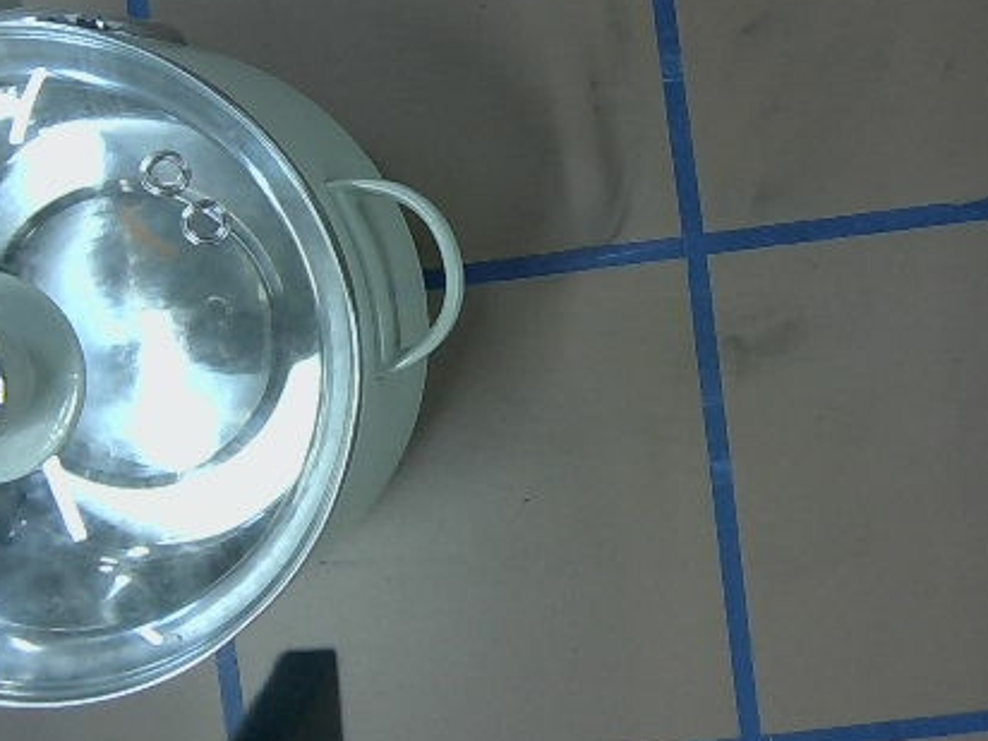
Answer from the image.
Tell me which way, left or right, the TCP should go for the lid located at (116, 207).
Left!
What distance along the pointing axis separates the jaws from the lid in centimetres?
27.5 centimetres more.
